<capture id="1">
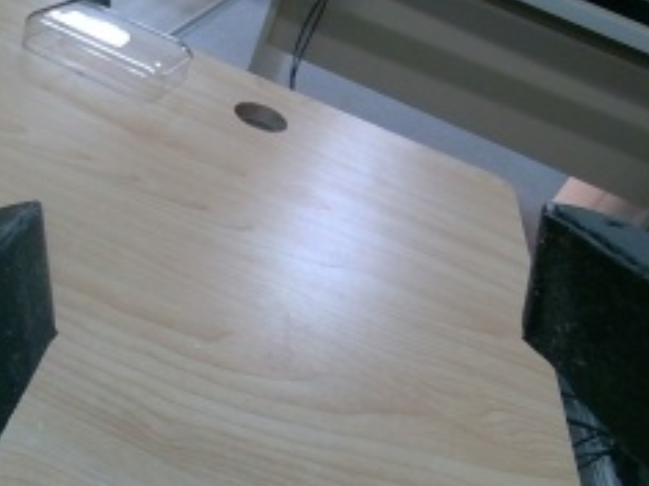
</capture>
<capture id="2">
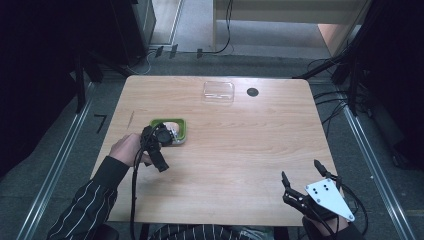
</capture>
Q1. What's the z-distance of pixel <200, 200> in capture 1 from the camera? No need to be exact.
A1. 0.40 meters.

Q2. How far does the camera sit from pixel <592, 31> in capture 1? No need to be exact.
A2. Depth: 1.23 meters.

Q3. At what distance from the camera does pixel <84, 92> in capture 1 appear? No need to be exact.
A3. Around 0.46 meters.

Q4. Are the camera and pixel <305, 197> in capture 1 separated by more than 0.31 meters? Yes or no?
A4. yes

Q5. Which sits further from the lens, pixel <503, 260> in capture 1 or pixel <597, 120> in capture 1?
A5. Pixel <597, 120> in capture 1, I'd say.

